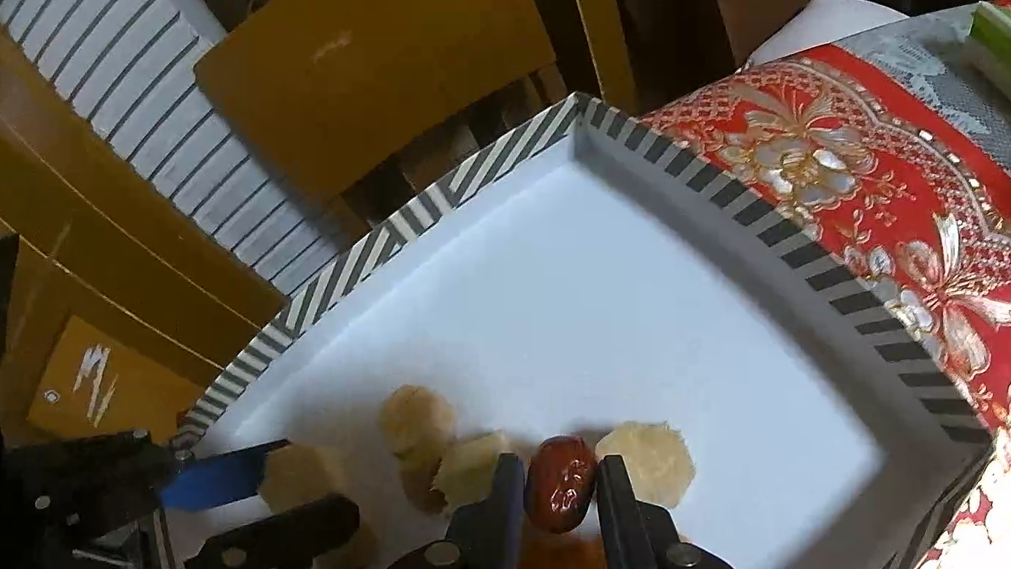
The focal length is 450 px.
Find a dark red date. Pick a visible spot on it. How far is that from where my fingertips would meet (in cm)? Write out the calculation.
Where the fingertips would meet: pixel (557, 474), depth ≈ 12.9 cm
Dark red date: pixel (559, 485), depth ≈ 11.3 cm
Forward = object depth − fingertip depth = 11.3 − 12.9 = -1.6 cm
Right of the fingertips ≈ 0.0 cm
Down from the fingertips ≈ -0.1 cm
Distance = √(forward² + right² + down²) = √((-1.6)² + 0.0² + (-0.1)²) = 1.6 cm
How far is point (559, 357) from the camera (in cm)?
17.4
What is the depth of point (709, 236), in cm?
17.1
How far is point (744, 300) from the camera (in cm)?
16.2
